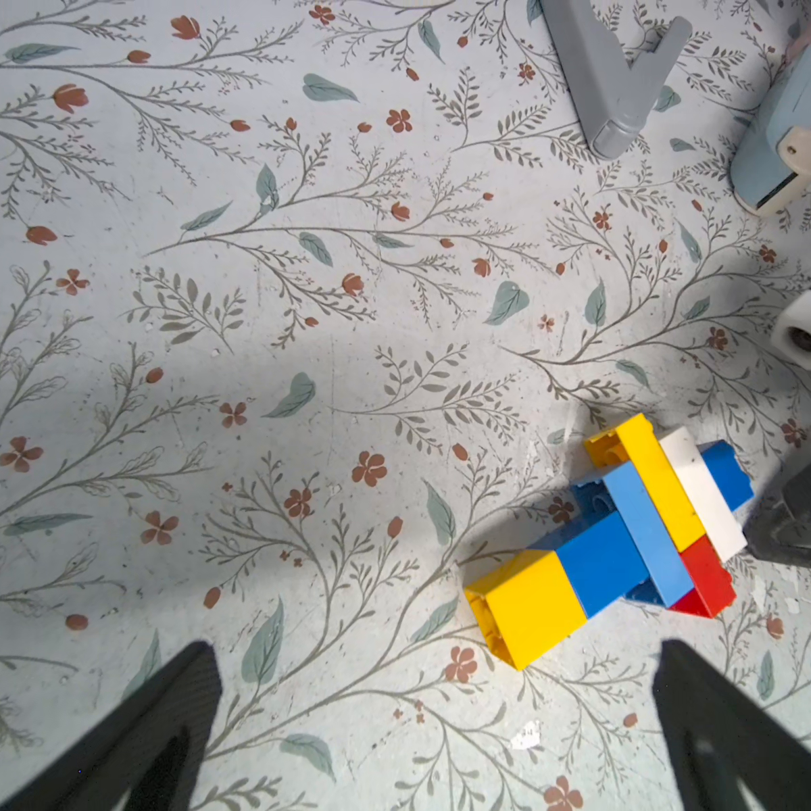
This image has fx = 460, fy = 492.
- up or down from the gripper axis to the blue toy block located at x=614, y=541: down
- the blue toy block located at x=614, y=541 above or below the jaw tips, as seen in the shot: above
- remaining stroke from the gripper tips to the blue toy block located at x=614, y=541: 9.7cm
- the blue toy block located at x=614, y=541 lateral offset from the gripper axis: 8.3cm to the right
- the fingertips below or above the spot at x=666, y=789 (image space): above
